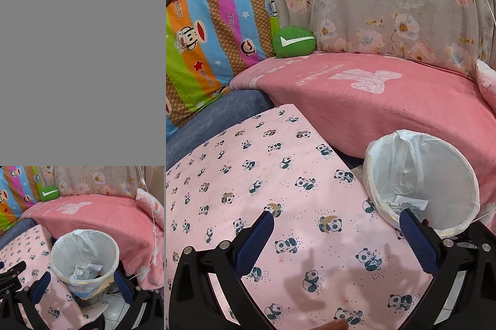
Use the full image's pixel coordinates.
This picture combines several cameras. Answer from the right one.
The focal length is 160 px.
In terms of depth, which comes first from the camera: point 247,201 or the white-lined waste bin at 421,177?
The nearer one is point 247,201.
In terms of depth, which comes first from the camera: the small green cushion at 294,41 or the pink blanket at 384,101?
The nearer one is the pink blanket.
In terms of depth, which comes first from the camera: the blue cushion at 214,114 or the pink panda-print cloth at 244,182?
The nearer one is the pink panda-print cloth.
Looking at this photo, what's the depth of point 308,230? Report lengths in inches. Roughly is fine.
9in.
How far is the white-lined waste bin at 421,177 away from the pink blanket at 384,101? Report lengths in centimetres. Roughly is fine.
My estimate is 23cm.
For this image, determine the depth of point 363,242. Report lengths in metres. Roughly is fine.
Its depth is about 0.20m.
